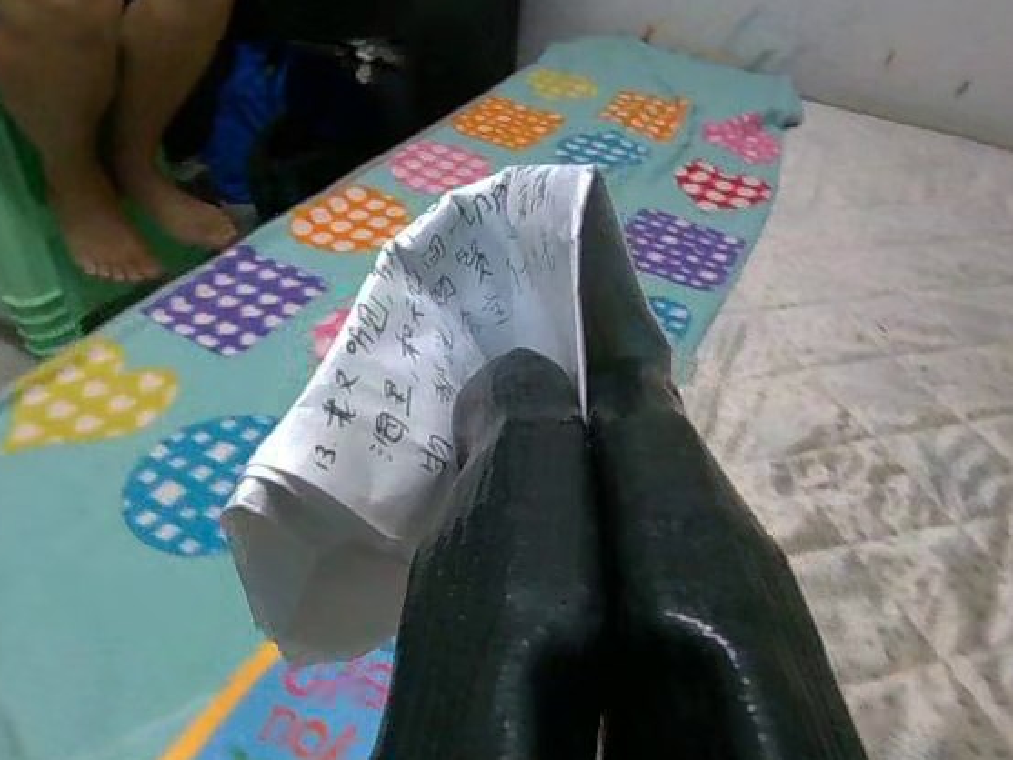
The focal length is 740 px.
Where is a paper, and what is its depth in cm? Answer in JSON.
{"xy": [421, 397], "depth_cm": 10.2}
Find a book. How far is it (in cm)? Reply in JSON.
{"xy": [320, 704], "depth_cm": 42.3}
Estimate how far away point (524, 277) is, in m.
0.11
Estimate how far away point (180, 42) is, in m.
0.88
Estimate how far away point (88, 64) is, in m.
0.81
